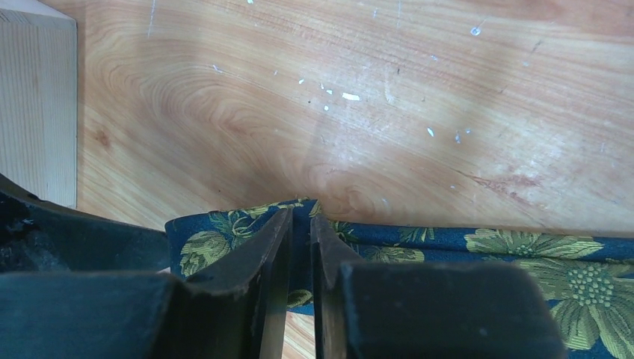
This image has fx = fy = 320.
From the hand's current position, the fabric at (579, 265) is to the right.
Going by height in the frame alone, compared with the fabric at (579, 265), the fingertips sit higher.
